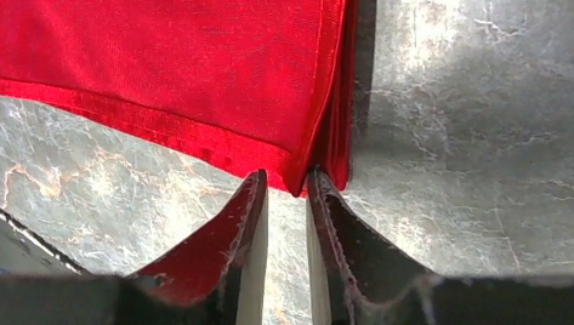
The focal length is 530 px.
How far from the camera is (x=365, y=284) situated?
7.5 cm

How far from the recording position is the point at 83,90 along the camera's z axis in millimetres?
221

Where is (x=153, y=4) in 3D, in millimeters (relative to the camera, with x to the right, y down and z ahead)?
(-46, -54, 176)

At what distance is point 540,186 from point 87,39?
0.171 meters

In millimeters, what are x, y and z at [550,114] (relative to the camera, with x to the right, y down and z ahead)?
(59, -11, 116)

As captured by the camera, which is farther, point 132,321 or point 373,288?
point 373,288

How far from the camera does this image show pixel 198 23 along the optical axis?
167mm

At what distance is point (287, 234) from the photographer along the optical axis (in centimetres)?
18.8

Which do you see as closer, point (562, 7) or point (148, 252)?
point (562, 7)

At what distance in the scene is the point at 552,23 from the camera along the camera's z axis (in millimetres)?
107

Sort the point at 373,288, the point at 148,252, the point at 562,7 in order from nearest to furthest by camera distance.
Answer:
the point at 373,288 < the point at 562,7 < the point at 148,252

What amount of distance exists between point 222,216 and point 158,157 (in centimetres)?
11.7

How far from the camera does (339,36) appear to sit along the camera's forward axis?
135 mm

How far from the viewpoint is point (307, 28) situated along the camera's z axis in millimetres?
143

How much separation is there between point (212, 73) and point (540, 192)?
10.4 centimetres

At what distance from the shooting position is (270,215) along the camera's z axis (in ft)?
0.619

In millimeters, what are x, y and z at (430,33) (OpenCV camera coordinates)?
(35, -31, 124)

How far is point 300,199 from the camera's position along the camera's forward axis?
0.177 m

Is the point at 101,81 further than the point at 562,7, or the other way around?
the point at 101,81

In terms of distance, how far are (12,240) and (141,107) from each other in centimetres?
22.6

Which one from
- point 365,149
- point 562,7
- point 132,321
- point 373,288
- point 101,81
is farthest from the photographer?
point 101,81

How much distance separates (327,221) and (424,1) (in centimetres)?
5.8
